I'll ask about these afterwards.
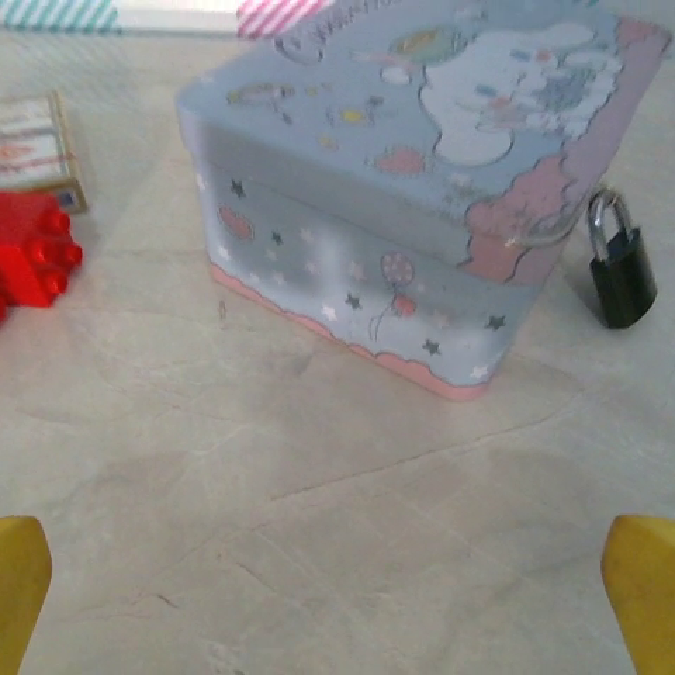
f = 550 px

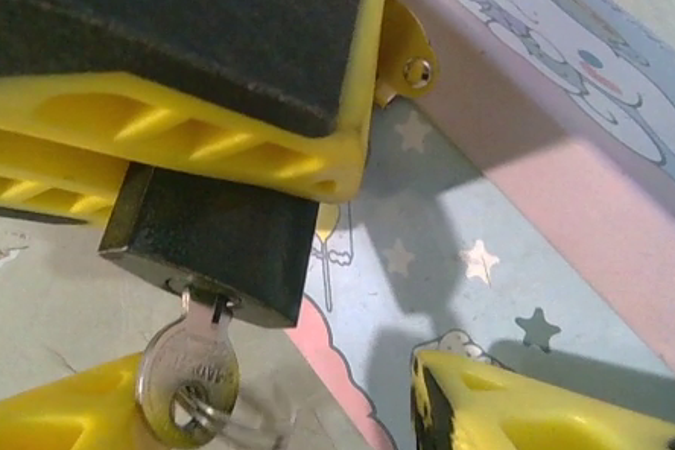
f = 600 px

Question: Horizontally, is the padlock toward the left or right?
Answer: left

